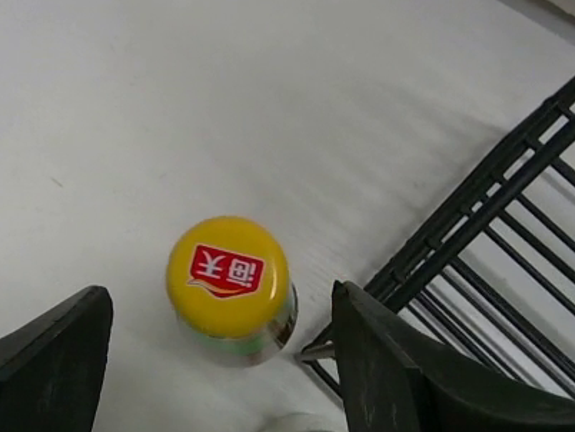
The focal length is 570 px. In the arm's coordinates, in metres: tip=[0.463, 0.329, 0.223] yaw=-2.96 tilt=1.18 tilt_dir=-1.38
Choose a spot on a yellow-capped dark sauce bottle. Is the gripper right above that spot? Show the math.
Yellow-capped dark sauce bottle: at (228, 269)
Going straight down, the gripper lands at: (220, 296)
Error right in the image ≈ 0.002 m
Error up in the image ≈ 0.007 m
Image right, in the arm's axes = (cos(yaw), sin(yaw)) = (cos(-2.96), sin(-2.96)) = (-0.984, -0.181)
Image up, in the arm's axes = (-sin(yaw), cos(yaw)) = (0.181, -0.984)
Move = error right × image right + error up × image up = 0.002 × (-0.984, -0.181) + 0.007 × (0.181, -0.984) = (-0.001, -0.007) m
Target = tip + move = (0.463, 0.329) + (-0.001, -0.007) = (0.462, 0.322) m
Distance to move = √((-0.001)² + (-0.007)²) = 0.007 m
Lined up (within 0.02 m)? 0.007 < 0.02, so yes
